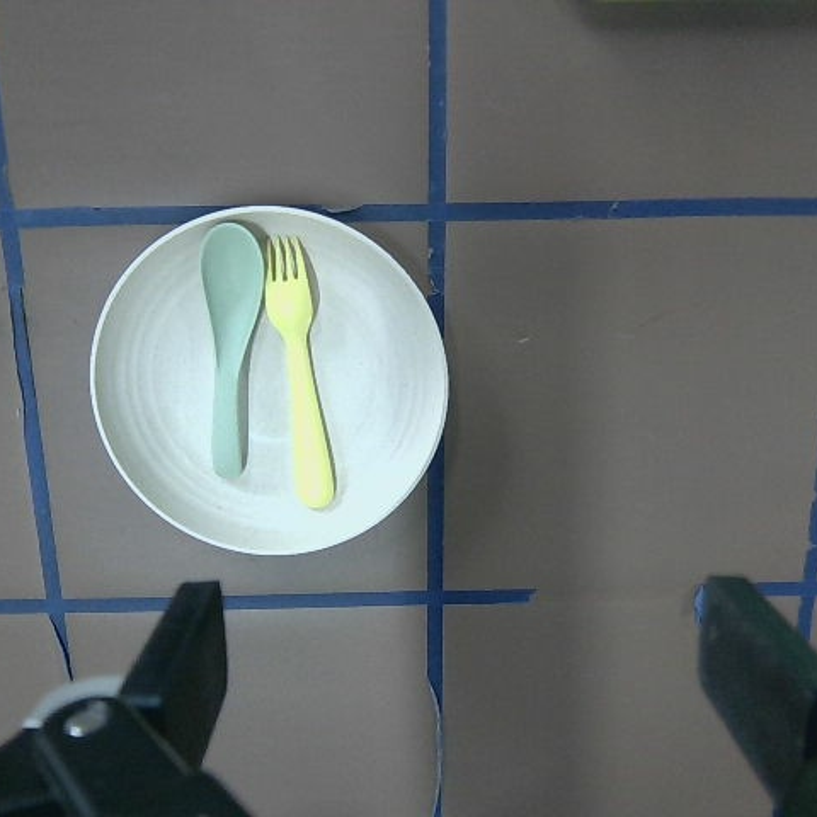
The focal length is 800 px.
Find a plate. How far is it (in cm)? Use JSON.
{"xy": [154, 377], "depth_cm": 45.4}
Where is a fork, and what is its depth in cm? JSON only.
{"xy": [300, 392], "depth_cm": 45.5}
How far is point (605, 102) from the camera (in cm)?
43.2
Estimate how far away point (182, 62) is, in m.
0.42
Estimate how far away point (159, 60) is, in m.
0.42
